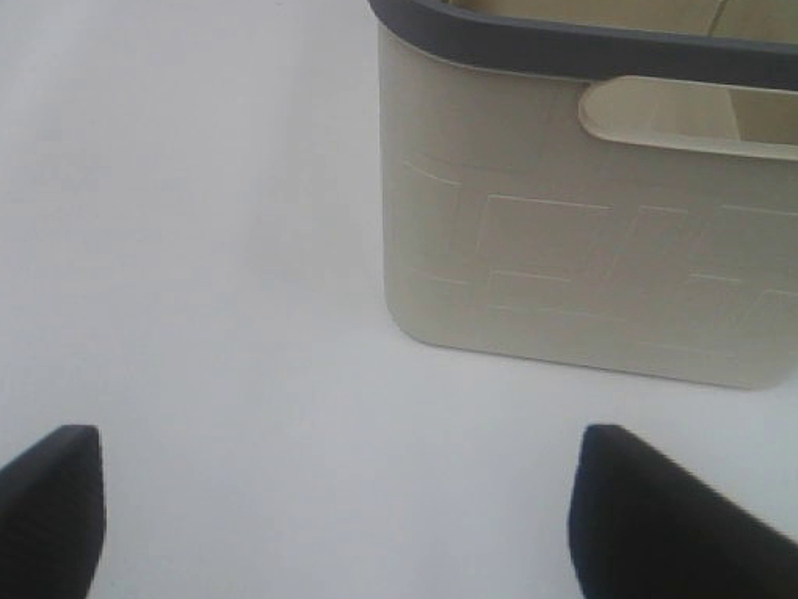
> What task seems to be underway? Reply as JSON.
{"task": "unclear, possibly reaching toward a container", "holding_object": false}
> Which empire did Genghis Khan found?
The Mongol Empire
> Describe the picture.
A beige plastic bin with a dark grey rim sits on a plain white surface, with two dark gripper fingers showing at the bottom of the view.
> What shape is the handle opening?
It is a long slot with a rounded end.
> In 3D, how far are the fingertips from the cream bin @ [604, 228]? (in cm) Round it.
23 centimeters
